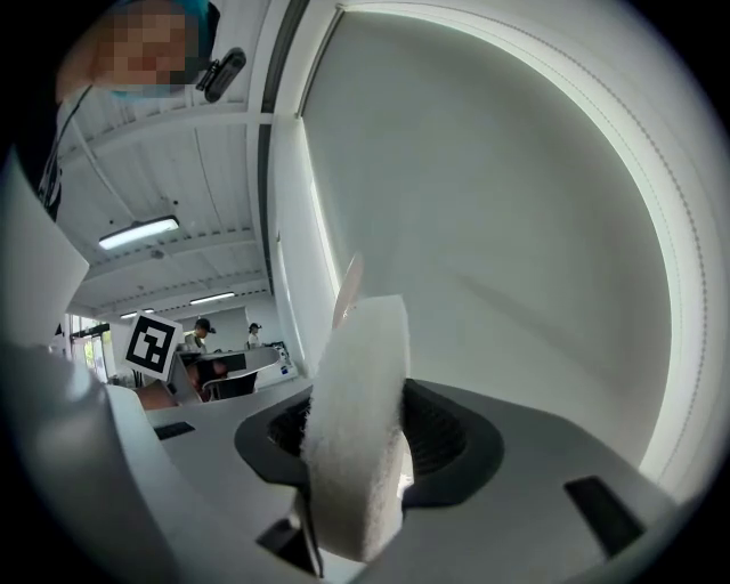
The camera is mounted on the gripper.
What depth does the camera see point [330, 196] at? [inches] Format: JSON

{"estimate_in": 25.2}

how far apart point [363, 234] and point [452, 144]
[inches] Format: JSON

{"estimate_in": 12.5}

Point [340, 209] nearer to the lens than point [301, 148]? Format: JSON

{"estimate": true}

